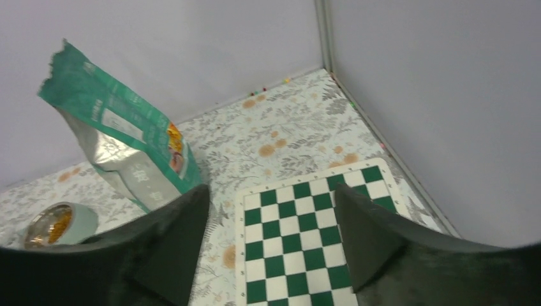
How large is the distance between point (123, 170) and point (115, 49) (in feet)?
1.30

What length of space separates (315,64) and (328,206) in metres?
0.50

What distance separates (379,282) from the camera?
3.50 inches

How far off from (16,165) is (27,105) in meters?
0.25

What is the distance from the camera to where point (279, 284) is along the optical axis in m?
0.48

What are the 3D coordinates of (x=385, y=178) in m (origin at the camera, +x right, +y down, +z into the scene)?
(0.227, 0.045, 0.560)

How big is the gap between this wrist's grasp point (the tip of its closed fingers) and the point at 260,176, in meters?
0.50

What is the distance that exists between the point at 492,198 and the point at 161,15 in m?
0.75

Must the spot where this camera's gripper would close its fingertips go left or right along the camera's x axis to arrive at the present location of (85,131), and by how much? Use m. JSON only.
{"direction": "left", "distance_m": 0.282}

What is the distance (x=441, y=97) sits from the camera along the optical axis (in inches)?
16.03

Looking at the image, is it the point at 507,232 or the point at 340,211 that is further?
the point at 507,232

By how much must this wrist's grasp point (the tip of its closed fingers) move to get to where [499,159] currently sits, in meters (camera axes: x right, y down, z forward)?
(0.286, -0.014, 0.194)

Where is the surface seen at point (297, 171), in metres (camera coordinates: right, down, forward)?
(0.055, 0.035, 0.628)

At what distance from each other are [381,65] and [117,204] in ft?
2.33

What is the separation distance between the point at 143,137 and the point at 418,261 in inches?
19.32

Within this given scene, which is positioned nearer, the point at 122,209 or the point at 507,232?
the point at 507,232

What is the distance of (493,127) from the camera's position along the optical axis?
13.16 inches

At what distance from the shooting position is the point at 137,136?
1.516 ft

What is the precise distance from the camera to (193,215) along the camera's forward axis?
122mm

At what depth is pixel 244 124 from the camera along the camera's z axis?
0.77m

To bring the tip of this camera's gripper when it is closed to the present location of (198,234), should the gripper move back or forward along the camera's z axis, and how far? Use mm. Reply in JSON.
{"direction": "back", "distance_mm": 20}

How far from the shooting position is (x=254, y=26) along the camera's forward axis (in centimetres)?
72.9

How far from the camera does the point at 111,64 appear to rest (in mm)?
702

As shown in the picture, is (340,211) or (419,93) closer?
(340,211)

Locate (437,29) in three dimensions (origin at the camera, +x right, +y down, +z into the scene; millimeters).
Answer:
(220, -170, 365)

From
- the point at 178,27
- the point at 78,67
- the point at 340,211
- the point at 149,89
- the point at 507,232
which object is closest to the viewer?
the point at 340,211

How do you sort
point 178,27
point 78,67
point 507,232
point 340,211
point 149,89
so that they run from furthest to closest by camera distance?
1. point 149,89
2. point 178,27
3. point 78,67
4. point 507,232
5. point 340,211
